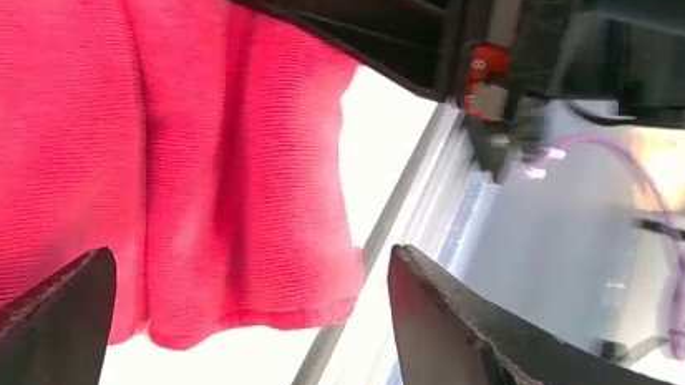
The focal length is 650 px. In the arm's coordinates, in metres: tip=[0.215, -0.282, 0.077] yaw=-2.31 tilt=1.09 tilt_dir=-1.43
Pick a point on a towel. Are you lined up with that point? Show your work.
Towel: pixel (10, 77)
Where the gripper would land, going straight down: (110, 223)
Error right in the picture ≈ -0.028 m
Error up in the picture ≈ 0.041 m
Picture right, in the arm's axes = (cos(yaw), sin(yaw)) = (cos(-2.31), sin(-2.31)) = (-0.674, -0.739)
Picture up, in the arm's axes = (-sin(yaw), cos(yaw)) = (0.739, -0.674)
Move = error right × picture right + error up × picture up = -0.028 × (-0.674, -0.739) + 0.041 × (0.739, -0.674) = (0.049, -0.007) m
Target = tip + move = (0.215, -0.282) + (0.049, -0.007) = (0.264, -0.289) m
Length of the move = √(0.049² + (-0.007)²) = 0.049 m
Lined up (within 0.02 m)? 0.049 ≥ 0.02, so no
